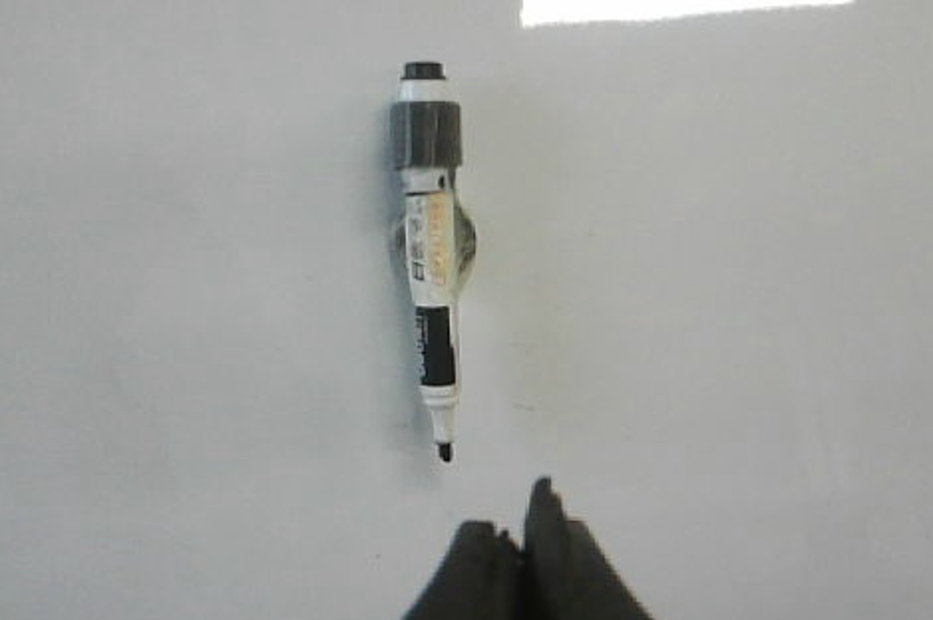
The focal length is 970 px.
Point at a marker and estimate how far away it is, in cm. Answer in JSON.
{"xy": [434, 231], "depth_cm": 33.2}
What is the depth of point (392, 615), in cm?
39.7
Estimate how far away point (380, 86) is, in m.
0.339
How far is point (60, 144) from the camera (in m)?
0.338
